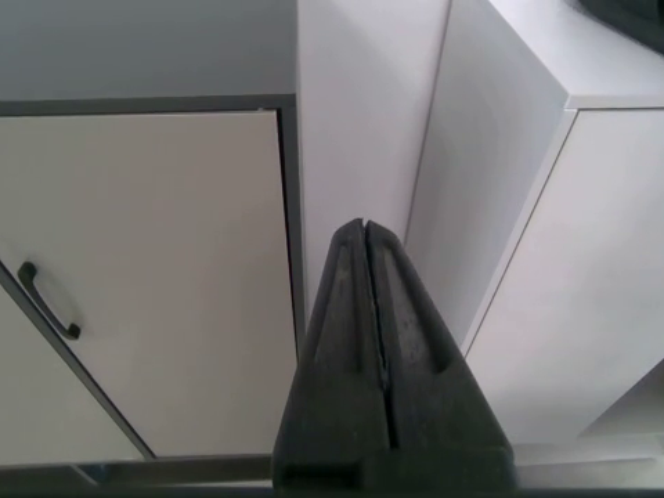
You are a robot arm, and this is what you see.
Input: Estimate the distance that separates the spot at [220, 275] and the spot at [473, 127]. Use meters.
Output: Approx. 0.271 meters.
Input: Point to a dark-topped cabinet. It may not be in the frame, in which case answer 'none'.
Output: [94, 277]
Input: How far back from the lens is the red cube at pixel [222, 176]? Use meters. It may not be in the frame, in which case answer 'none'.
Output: none
